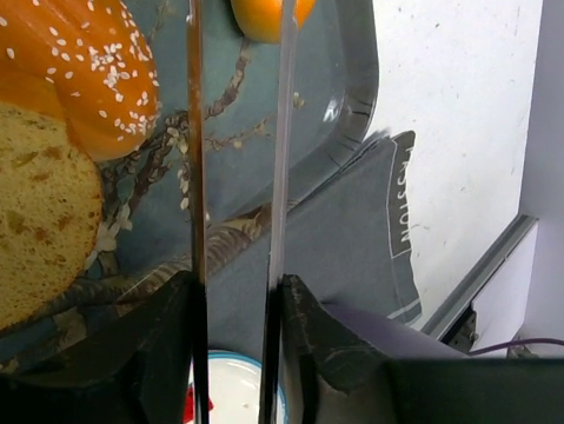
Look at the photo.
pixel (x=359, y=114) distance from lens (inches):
11.2
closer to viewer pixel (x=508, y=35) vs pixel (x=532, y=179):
pixel (x=508, y=35)
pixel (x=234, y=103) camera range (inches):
8.8
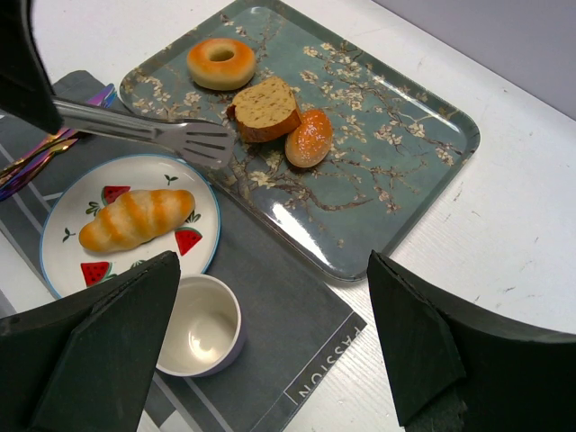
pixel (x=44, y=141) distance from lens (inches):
18.7
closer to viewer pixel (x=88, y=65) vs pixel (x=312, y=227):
pixel (x=312, y=227)
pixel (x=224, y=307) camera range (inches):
14.0
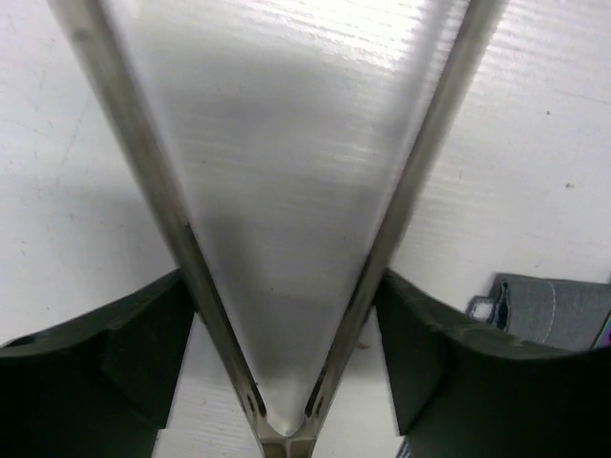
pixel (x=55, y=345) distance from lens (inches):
2.8
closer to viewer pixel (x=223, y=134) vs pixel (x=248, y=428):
pixel (x=223, y=134)
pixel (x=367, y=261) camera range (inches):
5.8
